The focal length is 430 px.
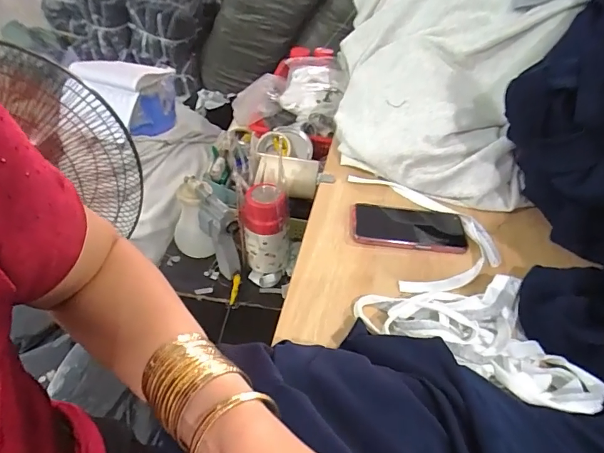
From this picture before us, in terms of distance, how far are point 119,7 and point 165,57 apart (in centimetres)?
34.2

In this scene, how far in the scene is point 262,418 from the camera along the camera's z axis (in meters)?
0.221

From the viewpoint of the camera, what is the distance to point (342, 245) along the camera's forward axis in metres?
0.593

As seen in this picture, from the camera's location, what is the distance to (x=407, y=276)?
556 mm

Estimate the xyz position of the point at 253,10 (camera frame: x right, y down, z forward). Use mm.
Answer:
(-225, -1000, 2004)

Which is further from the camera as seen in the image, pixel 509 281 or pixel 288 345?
pixel 509 281

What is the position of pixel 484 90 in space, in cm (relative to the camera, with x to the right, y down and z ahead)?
(31.0, -23.0, 71.7)

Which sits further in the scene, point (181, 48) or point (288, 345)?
point (181, 48)

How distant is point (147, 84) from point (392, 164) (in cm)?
89.6

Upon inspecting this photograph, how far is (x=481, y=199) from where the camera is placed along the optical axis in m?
0.642

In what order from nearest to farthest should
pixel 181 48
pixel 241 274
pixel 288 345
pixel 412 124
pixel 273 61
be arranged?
pixel 288 345
pixel 412 124
pixel 241 274
pixel 273 61
pixel 181 48

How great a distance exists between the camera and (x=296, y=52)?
1.366 meters

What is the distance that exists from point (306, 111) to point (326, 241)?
26.15 inches

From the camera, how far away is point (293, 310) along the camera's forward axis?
491 mm

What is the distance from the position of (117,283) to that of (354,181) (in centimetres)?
45.2

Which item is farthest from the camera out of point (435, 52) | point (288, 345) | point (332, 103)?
point (332, 103)

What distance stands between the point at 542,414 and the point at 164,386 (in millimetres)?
351

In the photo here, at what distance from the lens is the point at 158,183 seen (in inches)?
52.82

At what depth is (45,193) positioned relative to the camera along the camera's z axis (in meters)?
0.232

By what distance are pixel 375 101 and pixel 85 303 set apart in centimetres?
54.0

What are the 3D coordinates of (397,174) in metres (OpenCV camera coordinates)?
(0.148, -0.081, 0.661)

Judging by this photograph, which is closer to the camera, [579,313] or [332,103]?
[579,313]

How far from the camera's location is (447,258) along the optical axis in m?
0.583
